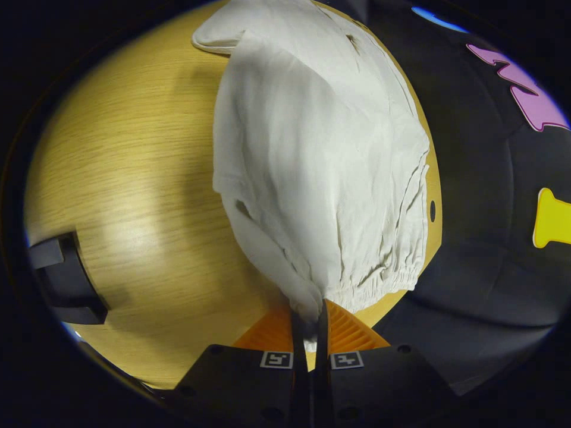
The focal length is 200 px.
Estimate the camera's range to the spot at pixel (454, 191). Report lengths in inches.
15.7 inches
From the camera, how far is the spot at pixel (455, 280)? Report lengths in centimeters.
39.7 centimeters
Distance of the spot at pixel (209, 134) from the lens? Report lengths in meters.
0.109 meters
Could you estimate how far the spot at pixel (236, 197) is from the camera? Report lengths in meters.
0.113 meters
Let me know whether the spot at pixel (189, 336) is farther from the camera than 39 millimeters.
yes
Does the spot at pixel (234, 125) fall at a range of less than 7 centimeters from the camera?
no
